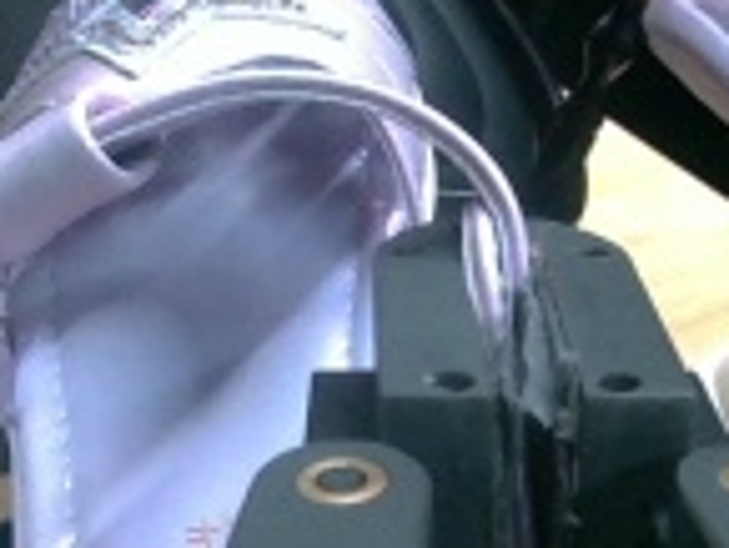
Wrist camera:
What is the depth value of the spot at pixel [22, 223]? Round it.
5 in
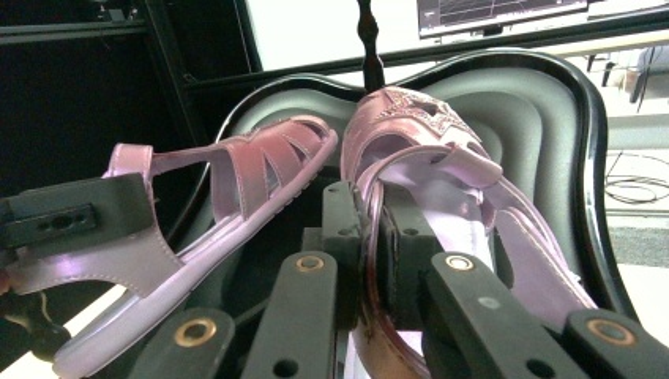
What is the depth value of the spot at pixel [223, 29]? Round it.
46 in
